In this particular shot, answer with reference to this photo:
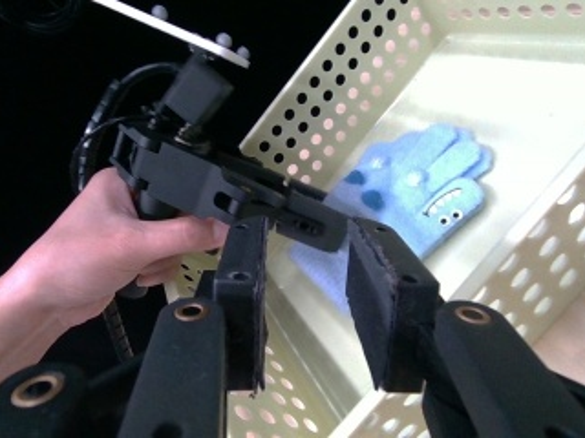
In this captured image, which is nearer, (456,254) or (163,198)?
(163,198)

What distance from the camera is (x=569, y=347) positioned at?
0.577 feet

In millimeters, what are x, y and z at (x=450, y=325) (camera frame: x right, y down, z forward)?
(25, 17, 64)

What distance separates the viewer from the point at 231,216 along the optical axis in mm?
195

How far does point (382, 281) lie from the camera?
7.8cm

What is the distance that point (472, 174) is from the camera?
0.789 ft

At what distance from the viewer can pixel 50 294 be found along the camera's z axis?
0.217m

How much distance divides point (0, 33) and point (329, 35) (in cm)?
64.5

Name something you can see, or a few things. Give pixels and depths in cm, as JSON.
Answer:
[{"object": "glove", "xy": [419, 196], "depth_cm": 24.3}, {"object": "basket", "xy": [576, 238], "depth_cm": 15.5}]

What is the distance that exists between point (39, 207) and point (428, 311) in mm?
928

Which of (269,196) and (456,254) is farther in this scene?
(456,254)

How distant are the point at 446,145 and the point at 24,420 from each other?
0.253m

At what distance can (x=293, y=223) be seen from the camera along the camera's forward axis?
0.224 metres

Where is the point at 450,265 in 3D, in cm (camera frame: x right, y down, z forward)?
(8.9, 2.6, 23.0)

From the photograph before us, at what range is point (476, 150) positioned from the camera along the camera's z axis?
240 mm

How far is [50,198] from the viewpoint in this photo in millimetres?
808

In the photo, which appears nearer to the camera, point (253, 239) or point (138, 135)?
point (253, 239)

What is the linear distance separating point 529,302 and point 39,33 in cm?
79.2
